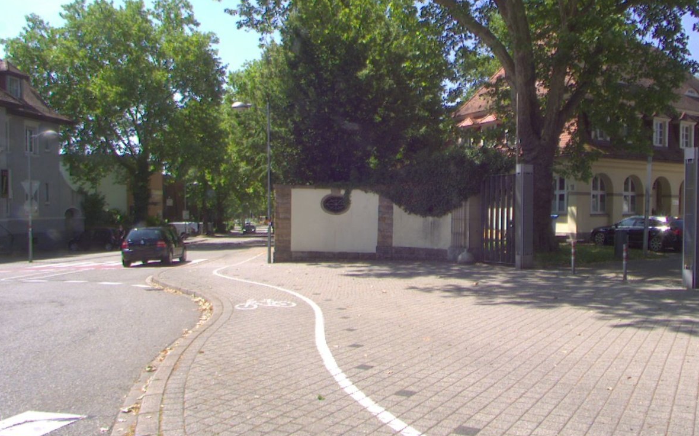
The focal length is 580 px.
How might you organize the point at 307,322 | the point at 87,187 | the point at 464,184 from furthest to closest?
1. the point at 87,187
2. the point at 464,184
3. the point at 307,322

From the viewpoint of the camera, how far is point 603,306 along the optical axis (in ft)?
32.8

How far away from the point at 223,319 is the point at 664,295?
28.4 feet

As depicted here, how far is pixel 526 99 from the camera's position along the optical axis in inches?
767

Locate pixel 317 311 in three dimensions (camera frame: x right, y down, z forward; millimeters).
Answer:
(-510, 1489, 9692)

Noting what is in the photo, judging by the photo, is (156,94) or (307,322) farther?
(156,94)

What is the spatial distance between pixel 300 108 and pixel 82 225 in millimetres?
29002

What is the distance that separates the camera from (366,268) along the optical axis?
17.9 metres

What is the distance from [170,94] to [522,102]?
38513 millimetres

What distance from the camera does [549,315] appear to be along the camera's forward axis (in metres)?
9.03

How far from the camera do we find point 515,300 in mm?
10691

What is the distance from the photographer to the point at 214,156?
4501cm

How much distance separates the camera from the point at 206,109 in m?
45.2

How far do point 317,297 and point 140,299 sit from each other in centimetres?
369

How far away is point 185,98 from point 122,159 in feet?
27.8

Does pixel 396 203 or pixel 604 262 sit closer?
pixel 604 262

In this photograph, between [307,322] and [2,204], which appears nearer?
[307,322]

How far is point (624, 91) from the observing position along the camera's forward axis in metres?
18.9

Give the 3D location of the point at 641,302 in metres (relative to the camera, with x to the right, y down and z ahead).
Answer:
(5.45, 1.52, 10.37)

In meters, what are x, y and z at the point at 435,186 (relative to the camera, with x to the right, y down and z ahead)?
(2.96, -1.04, 19.68)

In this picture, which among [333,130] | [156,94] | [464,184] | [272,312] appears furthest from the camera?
[156,94]

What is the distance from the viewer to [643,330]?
751 centimetres

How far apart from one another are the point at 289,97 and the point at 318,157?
2603 mm
